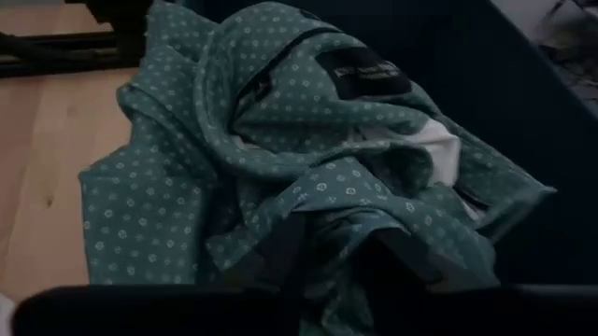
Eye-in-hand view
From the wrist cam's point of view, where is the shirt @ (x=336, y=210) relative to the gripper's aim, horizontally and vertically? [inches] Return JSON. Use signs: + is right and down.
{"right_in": 0.1, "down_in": -0.3}
